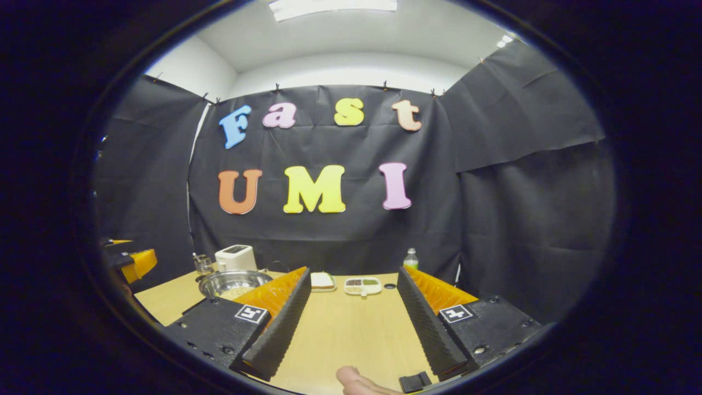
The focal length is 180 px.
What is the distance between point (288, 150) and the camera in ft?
3.288

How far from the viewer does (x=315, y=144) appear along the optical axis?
1.025 m

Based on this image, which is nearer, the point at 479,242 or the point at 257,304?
the point at 257,304

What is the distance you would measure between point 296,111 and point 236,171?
0.621 metres

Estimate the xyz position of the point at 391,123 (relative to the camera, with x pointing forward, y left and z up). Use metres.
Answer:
(1.057, -0.256, 0.595)

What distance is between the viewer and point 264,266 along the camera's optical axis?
885 mm

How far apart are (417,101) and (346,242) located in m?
1.248

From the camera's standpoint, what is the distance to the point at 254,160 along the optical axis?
0.953m

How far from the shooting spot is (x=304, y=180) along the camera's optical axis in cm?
99.2

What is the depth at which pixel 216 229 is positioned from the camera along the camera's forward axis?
0.816 m

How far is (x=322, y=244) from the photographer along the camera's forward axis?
94.0cm

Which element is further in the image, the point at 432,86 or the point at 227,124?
the point at 432,86

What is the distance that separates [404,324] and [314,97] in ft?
5.007

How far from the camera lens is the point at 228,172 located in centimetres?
87.4

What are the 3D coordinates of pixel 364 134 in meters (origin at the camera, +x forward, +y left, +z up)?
(1.045, -0.072, 0.485)

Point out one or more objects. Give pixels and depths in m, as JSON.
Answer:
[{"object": "light wooden table", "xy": [340, 334], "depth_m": 0.365}]

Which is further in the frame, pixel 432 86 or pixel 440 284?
pixel 432 86

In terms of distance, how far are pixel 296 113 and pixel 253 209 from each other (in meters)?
0.782
